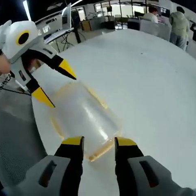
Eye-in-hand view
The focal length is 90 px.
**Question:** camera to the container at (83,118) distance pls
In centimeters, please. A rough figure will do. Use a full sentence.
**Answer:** The estimated depth of the container at (83,118) from the camera is 24 centimeters.

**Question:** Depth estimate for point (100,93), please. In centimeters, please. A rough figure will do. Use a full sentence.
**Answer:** Point (100,93) lies at roughly 28 centimeters from the camera.

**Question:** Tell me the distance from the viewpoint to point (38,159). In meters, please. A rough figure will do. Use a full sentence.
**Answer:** From the viewpoint of this photo, point (38,159) is 0.17 meters away.

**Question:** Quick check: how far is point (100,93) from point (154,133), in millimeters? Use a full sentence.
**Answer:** A string stretched from point (100,93) to point (154,133) would measure 203 millimeters.

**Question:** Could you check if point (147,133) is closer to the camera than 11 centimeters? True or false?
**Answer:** false

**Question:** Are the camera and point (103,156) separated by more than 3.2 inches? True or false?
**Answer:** true

